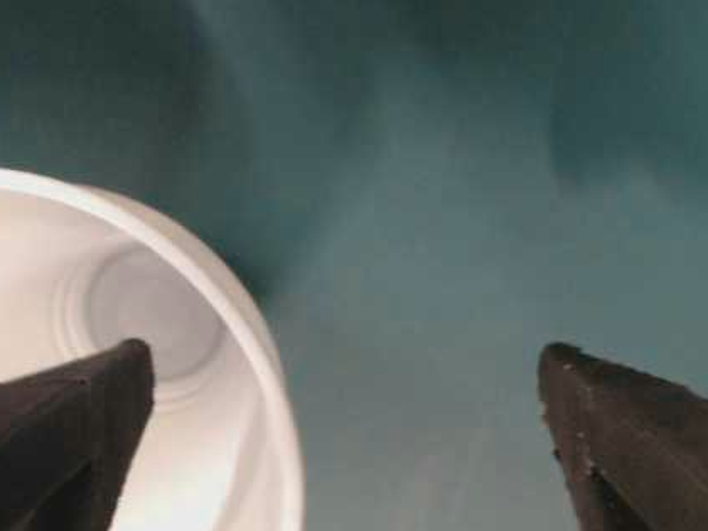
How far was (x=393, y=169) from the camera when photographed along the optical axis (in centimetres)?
20.4

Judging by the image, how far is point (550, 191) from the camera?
20.2 cm

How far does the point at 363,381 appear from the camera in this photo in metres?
0.21

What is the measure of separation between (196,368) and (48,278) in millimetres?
34

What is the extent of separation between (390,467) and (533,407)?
32mm

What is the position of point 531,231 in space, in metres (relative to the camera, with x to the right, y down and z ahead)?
(0.034, -0.006, 0.204)

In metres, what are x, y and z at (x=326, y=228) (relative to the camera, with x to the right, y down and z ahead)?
(-0.005, -0.007, 0.207)

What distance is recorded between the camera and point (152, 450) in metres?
0.21

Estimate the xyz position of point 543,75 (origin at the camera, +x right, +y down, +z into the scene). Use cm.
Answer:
(3.5, -3.5, 19.8)

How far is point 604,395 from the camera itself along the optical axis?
0.327 ft

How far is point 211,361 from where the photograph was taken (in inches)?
8.32

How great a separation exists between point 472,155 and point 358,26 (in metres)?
0.03

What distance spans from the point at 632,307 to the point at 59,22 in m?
0.12

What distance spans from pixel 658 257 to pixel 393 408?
0.06 metres

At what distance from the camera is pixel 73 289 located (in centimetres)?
20.6

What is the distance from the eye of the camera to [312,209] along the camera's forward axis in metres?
0.21

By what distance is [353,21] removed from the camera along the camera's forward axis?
200mm

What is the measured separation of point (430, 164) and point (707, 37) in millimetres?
55
